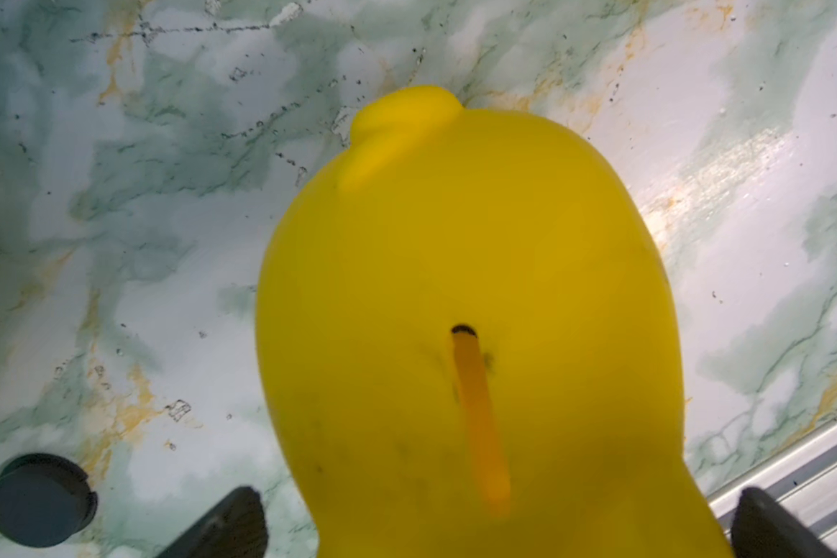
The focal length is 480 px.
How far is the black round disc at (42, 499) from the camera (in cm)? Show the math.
Physical span ≈ 3.6 cm
Endpoints: (18, 543), (66, 459)
Span in the image = √((66 - 18)² + (543 - 459)²) = 97 px
Distance from the camera = focal length × physical span / span in the image = 480 × 3.6 / 97 = 17.8 cm
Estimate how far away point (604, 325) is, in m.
0.091
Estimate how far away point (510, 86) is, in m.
0.163
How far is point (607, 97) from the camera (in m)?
0.166
